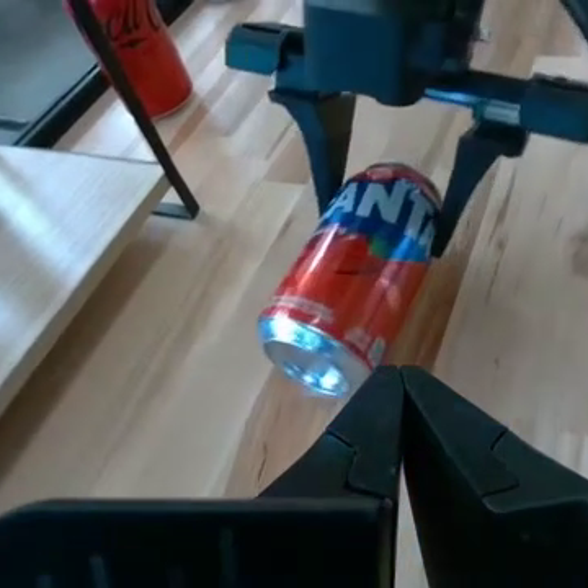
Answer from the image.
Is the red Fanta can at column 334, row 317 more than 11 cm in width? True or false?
False

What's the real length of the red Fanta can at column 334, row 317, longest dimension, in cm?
12.7 cm

